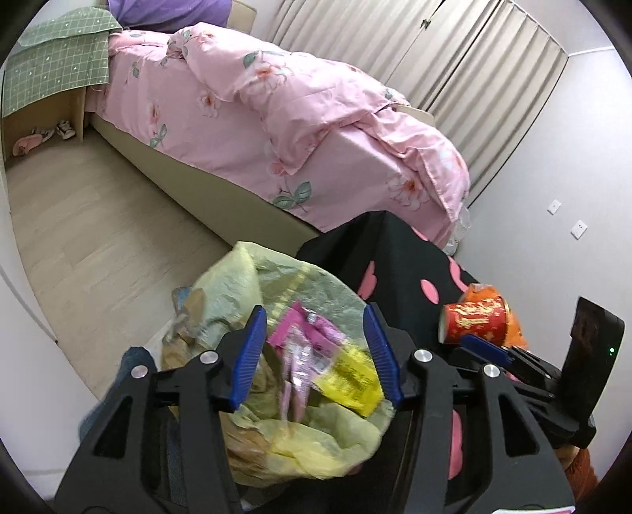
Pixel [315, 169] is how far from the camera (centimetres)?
57.0 cm

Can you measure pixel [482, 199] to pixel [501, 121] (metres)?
0.812 m

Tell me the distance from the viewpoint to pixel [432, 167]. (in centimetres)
46.8 cm

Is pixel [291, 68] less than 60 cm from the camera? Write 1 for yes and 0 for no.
1

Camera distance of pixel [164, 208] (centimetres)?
82.9 cm

